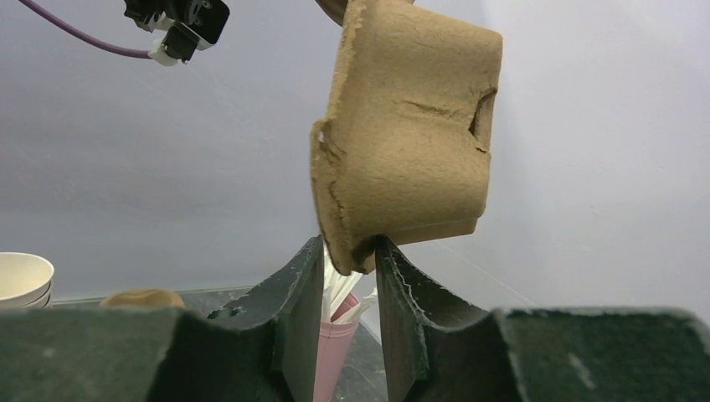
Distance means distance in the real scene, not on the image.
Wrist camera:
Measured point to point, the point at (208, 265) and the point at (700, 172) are 31.8 inches apart.
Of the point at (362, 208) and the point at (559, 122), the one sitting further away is the point at (559, 122).
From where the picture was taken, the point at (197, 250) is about 29.2 inches away.
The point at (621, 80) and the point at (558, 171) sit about 5.3 inches from each other.
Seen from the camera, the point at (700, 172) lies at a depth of 15.9 inches.
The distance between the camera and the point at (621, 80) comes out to 18.3 inches.
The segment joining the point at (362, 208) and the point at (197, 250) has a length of 27.8 inches.
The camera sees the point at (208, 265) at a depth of 30.3 inches.
